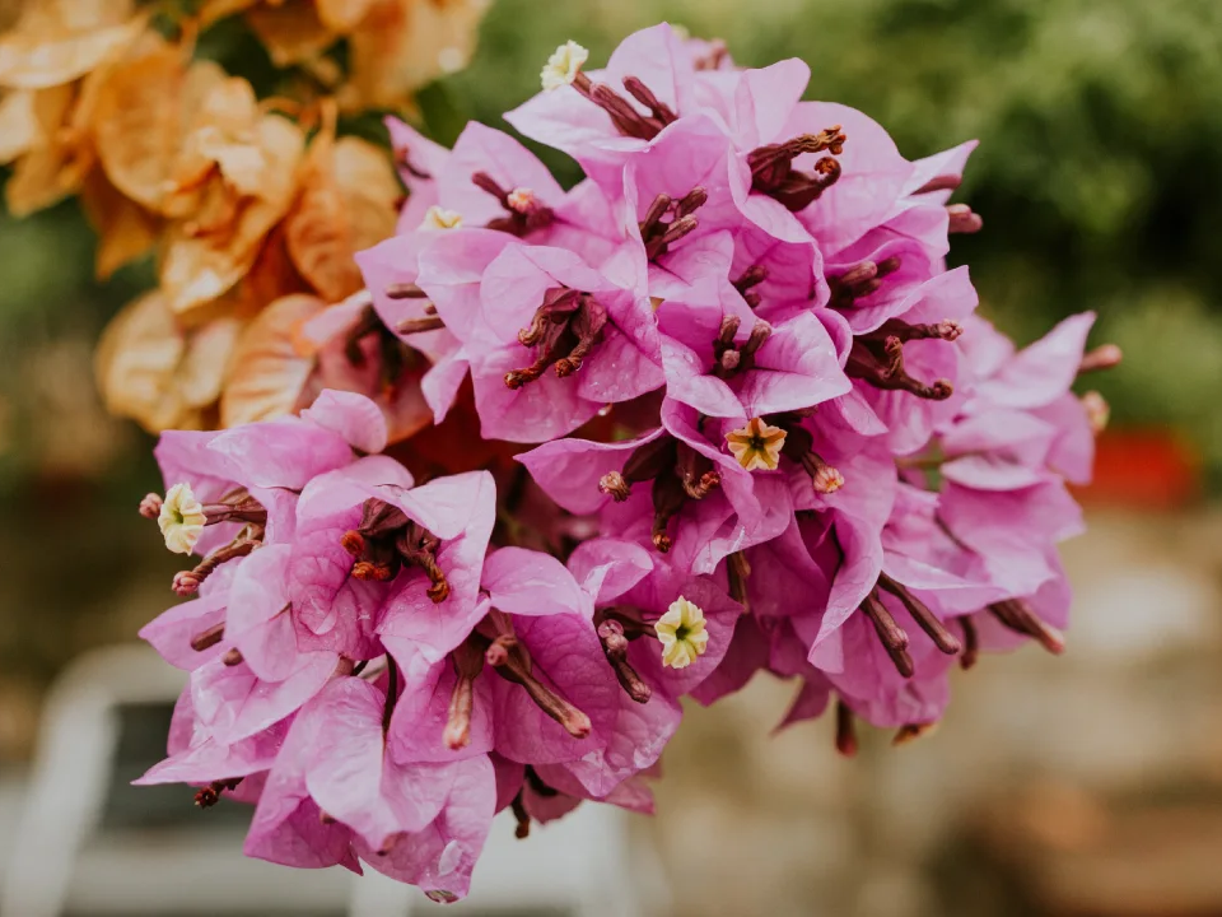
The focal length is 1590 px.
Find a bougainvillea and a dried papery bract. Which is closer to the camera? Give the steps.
Bougainvillea: at (614, 469), depth ≈ 25.8 cm
Dried papery bract: at (227, 201), depth ≈ 31.3 cm
Comparison: 25.8 < 31.3
Answer: bougainvillea
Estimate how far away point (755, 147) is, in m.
0.263
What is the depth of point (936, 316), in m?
0.260
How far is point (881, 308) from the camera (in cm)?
25.7
